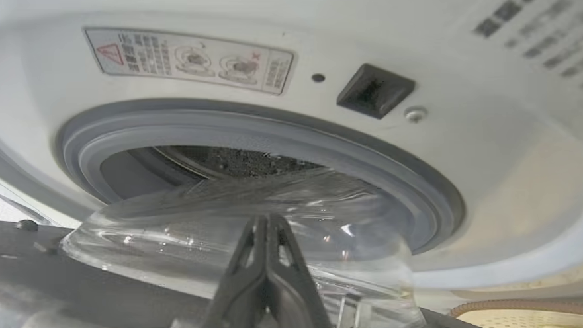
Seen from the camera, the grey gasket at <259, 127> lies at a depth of 5.5 in.
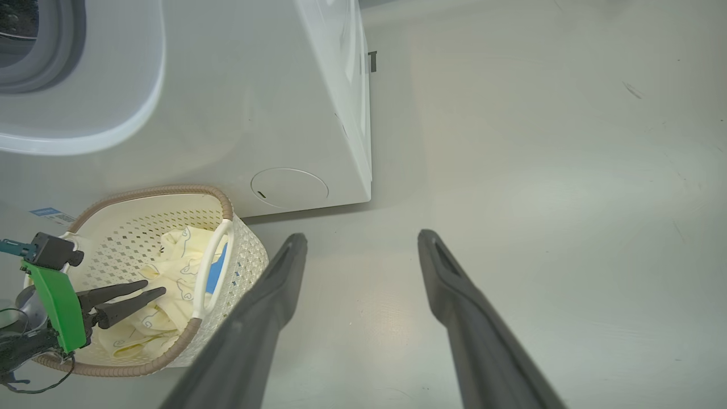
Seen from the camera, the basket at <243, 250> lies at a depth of 13.8 in.
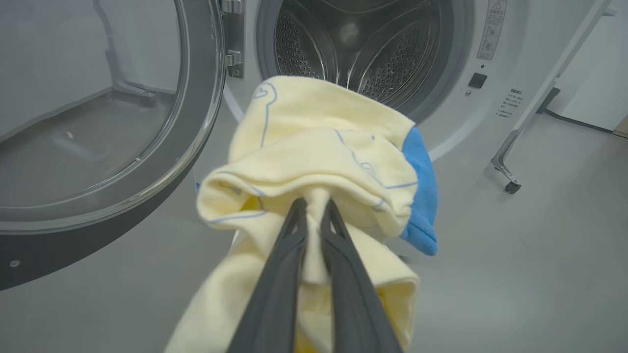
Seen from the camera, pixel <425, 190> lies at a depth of 5.5 in.
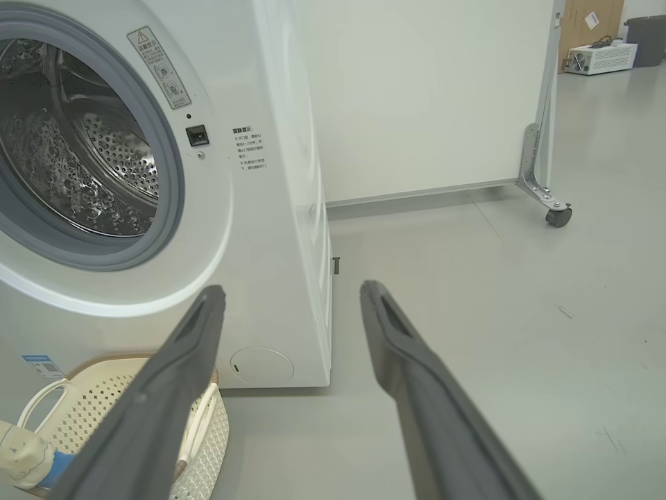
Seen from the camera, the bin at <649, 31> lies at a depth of 95.7 in.
